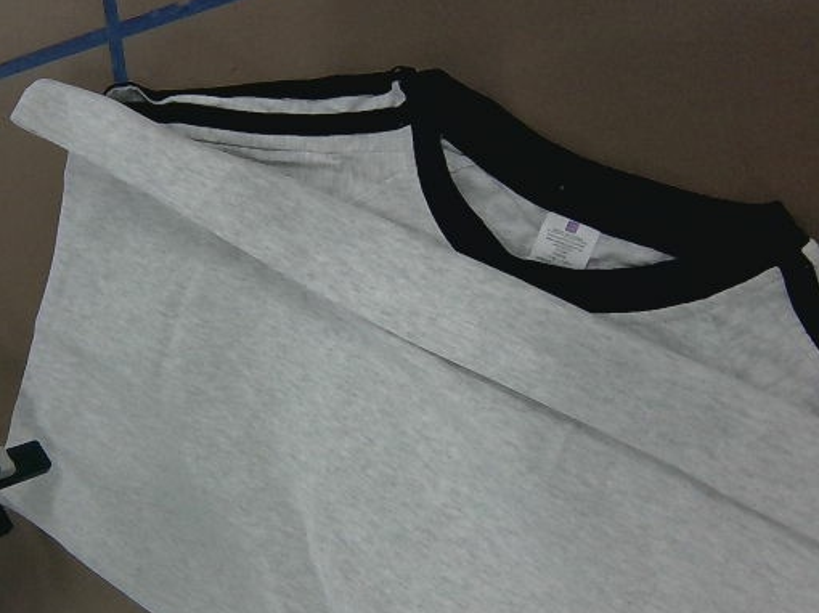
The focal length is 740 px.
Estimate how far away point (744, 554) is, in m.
0.33
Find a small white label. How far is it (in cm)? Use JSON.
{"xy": [566, 243], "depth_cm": 34.8}
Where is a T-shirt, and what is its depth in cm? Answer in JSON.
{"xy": [355, 451], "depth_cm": 39.8}
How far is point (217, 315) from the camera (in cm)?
43.0
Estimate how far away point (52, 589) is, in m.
0.50
